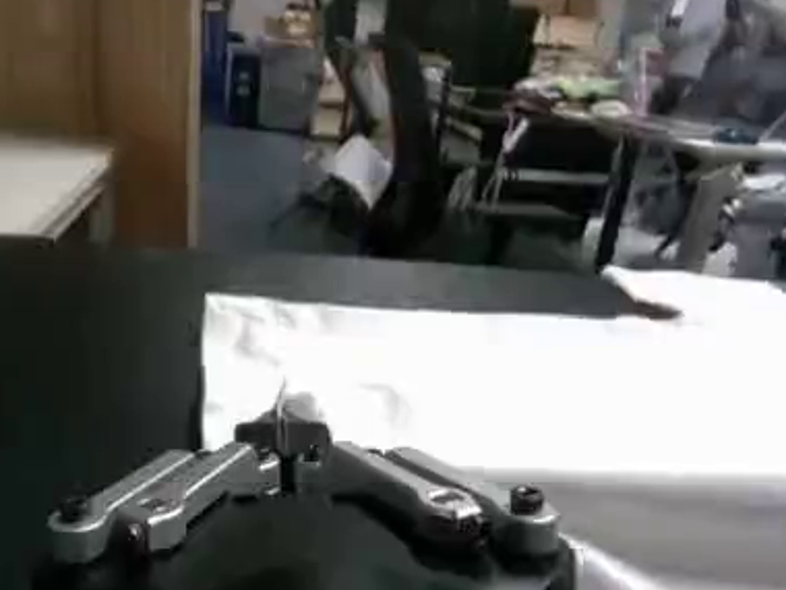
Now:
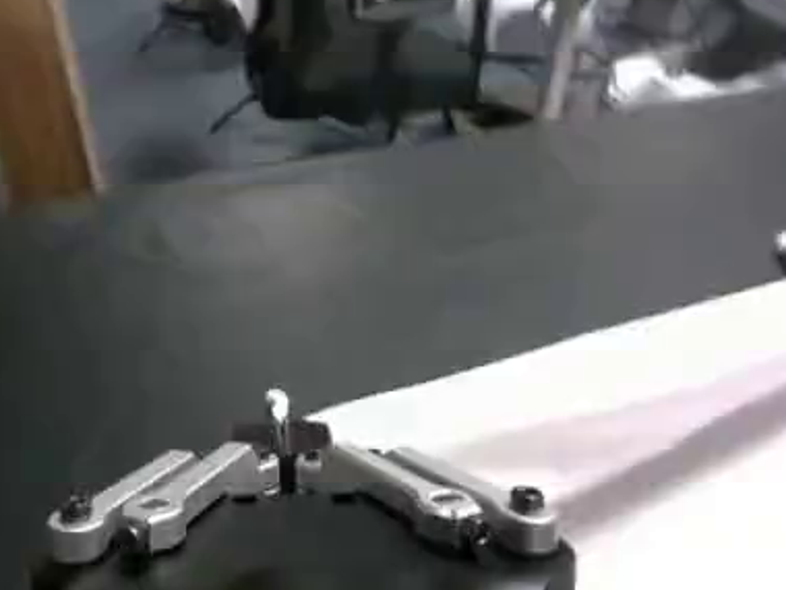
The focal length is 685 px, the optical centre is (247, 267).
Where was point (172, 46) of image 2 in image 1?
[302, 226]
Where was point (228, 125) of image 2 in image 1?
hidden
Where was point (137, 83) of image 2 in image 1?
[259, 251]
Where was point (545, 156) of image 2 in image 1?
[620, 297]
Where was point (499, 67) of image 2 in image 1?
hidden
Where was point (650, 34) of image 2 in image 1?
out of view
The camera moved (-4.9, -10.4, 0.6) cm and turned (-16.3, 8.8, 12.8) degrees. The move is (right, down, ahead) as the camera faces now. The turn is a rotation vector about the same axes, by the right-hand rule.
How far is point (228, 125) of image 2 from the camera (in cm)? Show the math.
Match in image 1: hidden, so can't triangulate
Estimated depth ≈ 260.1 cm
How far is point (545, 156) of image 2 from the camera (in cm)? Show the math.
Match in image 1: (620, 297)
Lens distortion: small
Corrected for the turn = (620, 297) rotated by (16.3, -8.8, -12.8) degrees = (482, 34)
Shift in y = 34 - 156 = -122 px
Pixels from centre = 34 - 267 = -233 px
Depth = (focal length * move down - pixels from centre * move ahead) / shift = (685 * (-10.4) - (-233) * 0.6) / (-122) = (-7124 - (-139.8)) / (-122) = -6984.2 / (-122) = 57.2 cm
